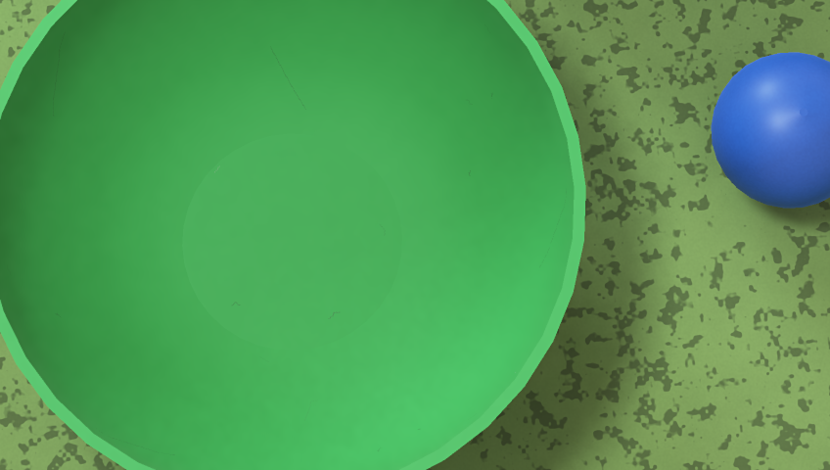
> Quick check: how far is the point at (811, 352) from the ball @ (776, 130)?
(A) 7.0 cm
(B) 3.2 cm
(A) 7.0 cm
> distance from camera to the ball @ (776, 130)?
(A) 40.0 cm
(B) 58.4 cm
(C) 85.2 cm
(B) 58.4 cm
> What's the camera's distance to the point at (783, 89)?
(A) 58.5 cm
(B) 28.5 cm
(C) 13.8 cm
(A) 58.5 cm
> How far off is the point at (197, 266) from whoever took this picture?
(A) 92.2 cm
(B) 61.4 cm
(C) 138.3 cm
(B) 61.4 cm
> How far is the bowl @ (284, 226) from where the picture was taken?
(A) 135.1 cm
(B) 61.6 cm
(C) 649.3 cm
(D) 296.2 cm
(B) 61.6 cm
